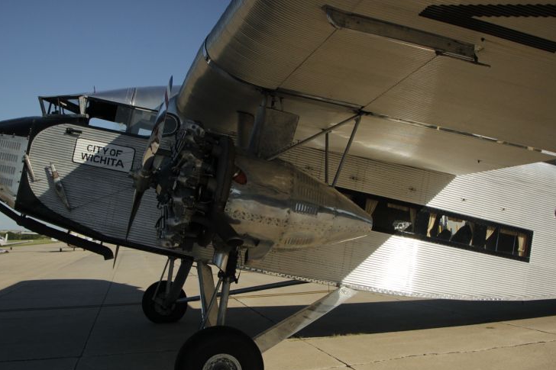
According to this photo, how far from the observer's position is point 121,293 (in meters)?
10.9

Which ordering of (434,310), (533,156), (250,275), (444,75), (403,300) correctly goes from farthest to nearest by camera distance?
(250,275)
(403,300)
(434,310)
(533,156)
(444,75)

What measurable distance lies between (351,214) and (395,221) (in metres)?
1.75

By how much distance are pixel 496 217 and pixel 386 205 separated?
200 centimetres

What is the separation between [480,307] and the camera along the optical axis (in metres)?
10.1

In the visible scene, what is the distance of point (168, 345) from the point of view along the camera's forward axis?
5.92 m

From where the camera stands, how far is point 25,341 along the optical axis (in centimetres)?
607

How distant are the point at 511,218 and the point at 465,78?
412cm

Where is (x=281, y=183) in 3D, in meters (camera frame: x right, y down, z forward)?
(0.03, -0.02, 4.36)

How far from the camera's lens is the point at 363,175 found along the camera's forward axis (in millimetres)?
6163

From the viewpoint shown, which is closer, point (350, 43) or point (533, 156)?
point (350, 43)

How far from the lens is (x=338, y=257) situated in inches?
232

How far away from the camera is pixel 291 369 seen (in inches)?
196

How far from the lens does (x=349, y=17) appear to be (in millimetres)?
3027

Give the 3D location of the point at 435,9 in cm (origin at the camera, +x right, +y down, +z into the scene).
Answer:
(104, -116, 291)

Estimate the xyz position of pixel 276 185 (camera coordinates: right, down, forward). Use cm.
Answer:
(-2, 1, 432)

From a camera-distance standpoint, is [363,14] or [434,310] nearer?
[363,14]

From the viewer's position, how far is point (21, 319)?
7776 mm

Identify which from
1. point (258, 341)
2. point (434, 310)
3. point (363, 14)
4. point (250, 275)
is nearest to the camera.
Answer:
point (363, 14)

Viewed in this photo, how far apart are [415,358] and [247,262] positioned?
264 cm

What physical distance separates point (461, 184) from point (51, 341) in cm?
653

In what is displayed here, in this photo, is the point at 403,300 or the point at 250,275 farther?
the point at 250,275

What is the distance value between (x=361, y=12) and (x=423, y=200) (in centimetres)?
406
